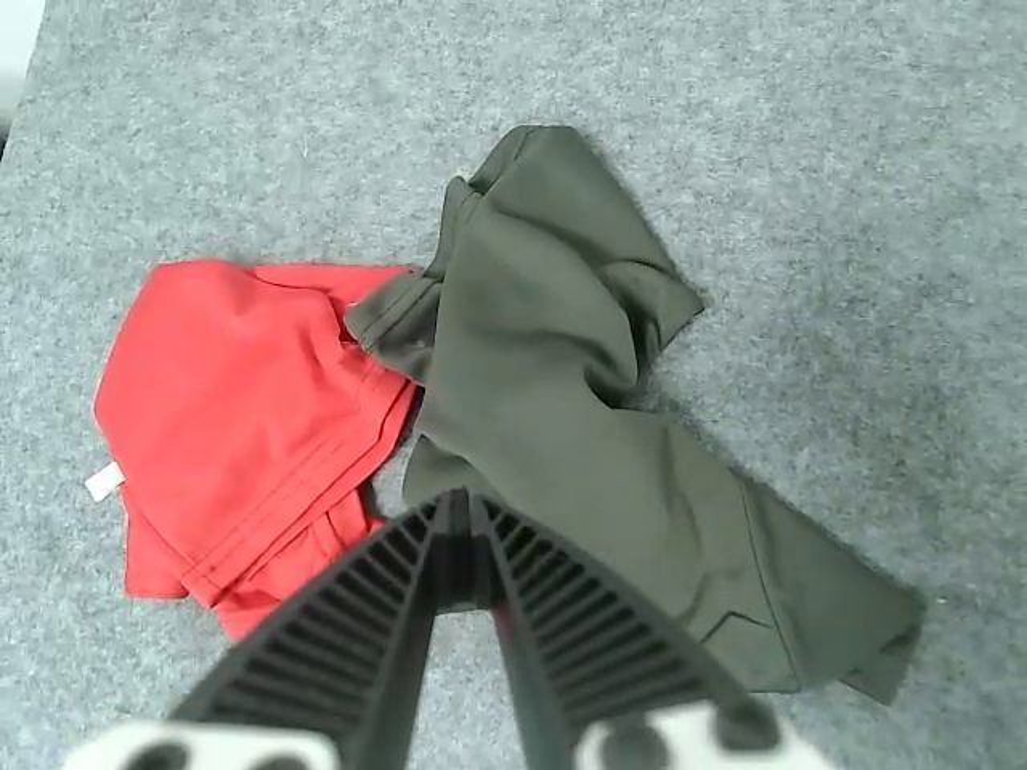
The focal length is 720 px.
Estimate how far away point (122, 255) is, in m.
0.412
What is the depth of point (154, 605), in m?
0.359
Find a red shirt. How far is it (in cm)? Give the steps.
Pixel: (241, 417)
Endpoints: (108, 445), (390, 456)
Apparent span = √((390 - 108)² + (456 - 445)²) = 282 px
Real span ≈ 13.5 cm
Depth = focal length × real span / apparent span = 720 × 13.5 / 282 = 34.5 cm
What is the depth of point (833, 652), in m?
0.279
